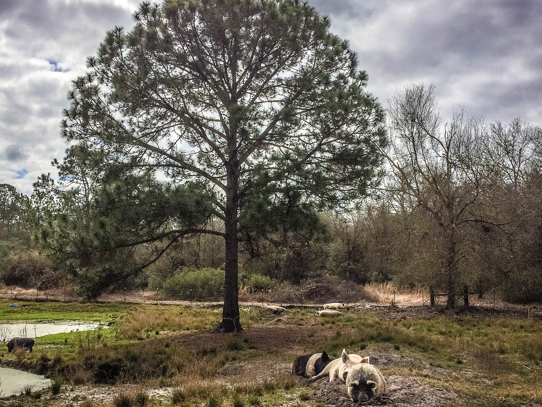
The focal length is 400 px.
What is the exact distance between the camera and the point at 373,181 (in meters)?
13.5

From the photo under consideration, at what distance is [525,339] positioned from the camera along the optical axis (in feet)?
38.4

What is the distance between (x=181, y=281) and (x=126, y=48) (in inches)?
797

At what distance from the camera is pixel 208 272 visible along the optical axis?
2945 centimetres

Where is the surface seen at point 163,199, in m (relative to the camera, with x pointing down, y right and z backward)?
(-0.14, -3.18, -11.58)

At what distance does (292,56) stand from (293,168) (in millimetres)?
4254

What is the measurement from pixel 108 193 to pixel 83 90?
366 centimetres

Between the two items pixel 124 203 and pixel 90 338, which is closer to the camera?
pixel 124 203

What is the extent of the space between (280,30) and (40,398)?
1147cm

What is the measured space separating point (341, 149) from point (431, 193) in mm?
9816

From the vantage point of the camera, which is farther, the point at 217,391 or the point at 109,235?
the point at 109,235

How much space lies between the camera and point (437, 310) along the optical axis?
19.6 meters

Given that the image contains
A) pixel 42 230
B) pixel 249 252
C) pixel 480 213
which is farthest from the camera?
pixel 480 213

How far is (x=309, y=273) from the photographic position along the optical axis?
3045 cm

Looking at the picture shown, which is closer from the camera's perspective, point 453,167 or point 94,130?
point 94,130

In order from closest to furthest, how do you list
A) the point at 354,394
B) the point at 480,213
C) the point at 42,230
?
the point at 354,394 → the point at 42,230 → the point at 480,213

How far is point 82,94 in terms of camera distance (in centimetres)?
1247

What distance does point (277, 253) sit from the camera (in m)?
14.9

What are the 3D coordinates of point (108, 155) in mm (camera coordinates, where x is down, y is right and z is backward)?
(-1524, -5147, -12411)

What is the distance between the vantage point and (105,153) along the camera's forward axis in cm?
1224

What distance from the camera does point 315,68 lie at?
13.6 meters

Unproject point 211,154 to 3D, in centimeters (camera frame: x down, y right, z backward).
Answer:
(-174, -210, -1397)

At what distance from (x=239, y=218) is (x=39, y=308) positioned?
773 inches
